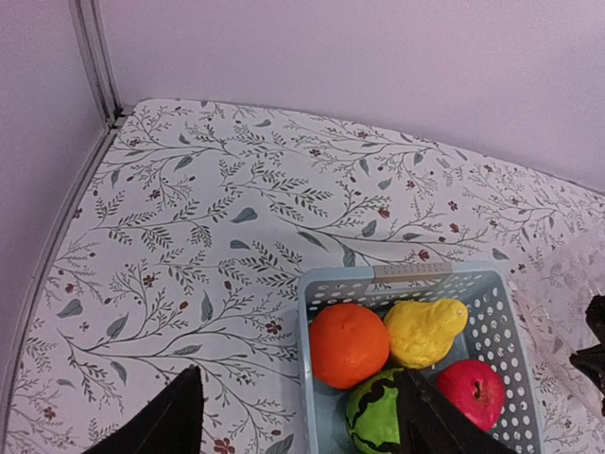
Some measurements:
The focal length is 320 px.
nearest pick (pixel (440, 195), pixel (262, 226)): pixel (262, 226)
measured depth of pixel (300, 272): 34.2 cm
pixel (519, 338) depth (from camera): 24.0 cm
